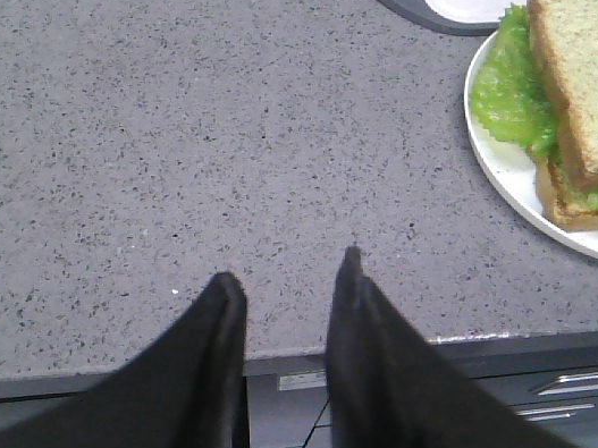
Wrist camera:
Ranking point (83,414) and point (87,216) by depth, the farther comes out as point (87,216).
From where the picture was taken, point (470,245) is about 0.303 m away.
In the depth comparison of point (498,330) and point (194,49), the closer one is point (498,330).
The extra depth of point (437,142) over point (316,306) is 0.049 m.
